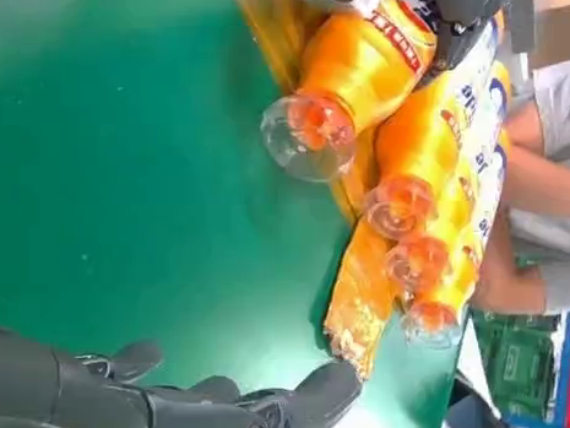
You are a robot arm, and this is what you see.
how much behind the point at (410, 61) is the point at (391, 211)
About 104 millimetres
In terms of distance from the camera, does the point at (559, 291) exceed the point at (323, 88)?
Yep
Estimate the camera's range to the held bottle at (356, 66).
About 379 millimetres
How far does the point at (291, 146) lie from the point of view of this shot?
About 386 millimetres
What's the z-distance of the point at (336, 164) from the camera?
About 394 millimetres
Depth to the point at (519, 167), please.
About 807 millimetres
